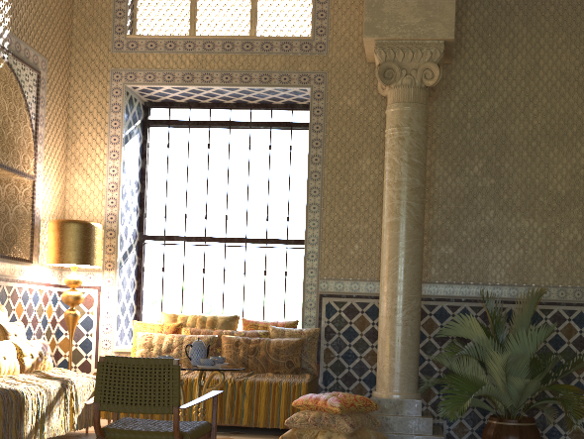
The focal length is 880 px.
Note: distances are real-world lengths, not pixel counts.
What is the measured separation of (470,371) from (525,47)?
488cm

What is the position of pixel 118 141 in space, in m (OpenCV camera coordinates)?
(-2.60, -1.15, 13.50)

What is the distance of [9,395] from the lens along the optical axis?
8765 mm

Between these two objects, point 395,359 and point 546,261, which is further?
point 546,261

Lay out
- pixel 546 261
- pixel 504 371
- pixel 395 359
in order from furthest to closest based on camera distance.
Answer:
pixel 546 261, pixel 395 359, pixel 504 371

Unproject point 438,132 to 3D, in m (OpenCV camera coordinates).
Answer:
(2.13, -1.26, 12.86)

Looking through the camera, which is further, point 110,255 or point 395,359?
point 110,255

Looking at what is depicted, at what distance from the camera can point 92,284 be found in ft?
43.6

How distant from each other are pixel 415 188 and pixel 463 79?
2.05 meters

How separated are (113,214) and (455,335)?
5.44m

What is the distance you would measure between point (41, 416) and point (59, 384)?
0.62 metres

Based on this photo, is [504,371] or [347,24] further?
[347,24]

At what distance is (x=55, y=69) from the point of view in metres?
13.2

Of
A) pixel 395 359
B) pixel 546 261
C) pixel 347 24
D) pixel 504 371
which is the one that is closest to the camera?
pixel 504 371

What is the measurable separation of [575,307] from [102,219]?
708 cm

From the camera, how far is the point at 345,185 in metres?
13.0

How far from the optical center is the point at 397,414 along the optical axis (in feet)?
37.6

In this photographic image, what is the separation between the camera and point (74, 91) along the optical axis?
44.9ft

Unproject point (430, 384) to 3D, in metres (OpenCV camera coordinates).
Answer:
(1.89, 2.25, 11.75)

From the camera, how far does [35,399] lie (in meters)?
9.28

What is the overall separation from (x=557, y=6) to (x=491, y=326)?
4866mm

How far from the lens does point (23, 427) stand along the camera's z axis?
9007 millimetres

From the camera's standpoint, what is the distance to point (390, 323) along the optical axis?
11.7 meters
